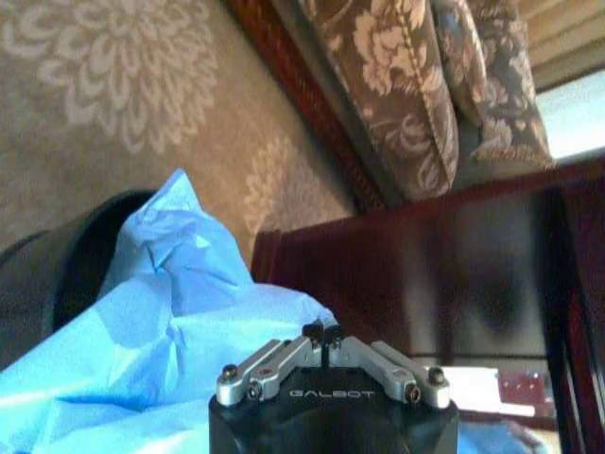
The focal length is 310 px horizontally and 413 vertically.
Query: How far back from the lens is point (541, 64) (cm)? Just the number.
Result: 252
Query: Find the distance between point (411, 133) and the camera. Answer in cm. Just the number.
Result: 88
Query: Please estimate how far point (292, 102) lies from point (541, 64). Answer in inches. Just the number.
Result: 101
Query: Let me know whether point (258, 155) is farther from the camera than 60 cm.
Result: Yep
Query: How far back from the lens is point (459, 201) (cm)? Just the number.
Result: 58
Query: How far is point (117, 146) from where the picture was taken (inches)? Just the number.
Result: 22
